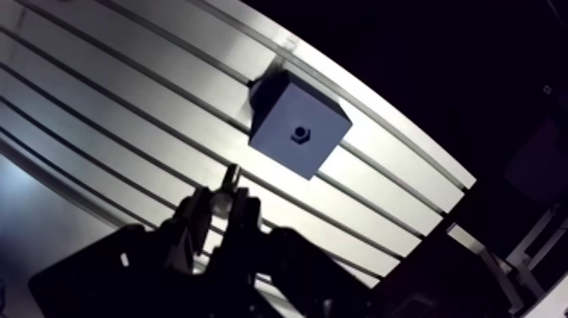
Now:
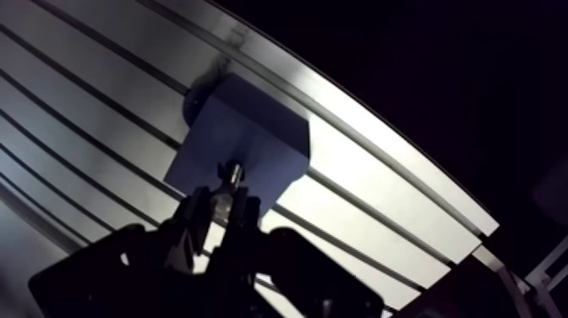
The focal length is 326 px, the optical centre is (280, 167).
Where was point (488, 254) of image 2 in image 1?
[467, 237]
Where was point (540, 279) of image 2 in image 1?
[521, 259]
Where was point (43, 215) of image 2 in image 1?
[94, 199]
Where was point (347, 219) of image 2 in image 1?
[366, 178]
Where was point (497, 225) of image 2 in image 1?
[475, 180]
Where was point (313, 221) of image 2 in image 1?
[341, 181]
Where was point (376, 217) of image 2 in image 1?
[386, 176]
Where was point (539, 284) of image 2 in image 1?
[520, 264]
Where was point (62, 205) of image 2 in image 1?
[119, 187]
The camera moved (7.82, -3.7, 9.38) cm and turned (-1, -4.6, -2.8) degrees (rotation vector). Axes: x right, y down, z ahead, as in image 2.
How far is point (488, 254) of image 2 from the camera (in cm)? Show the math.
In image 1: (467, 237)
Lens distortion: too large to triangulate
Depth by eye ≈ 155.0 cm
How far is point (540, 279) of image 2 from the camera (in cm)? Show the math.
In image 1: (521, 259)
Lens distortion: too large to triangulate
Depth by eye ≈ 166.3 cm
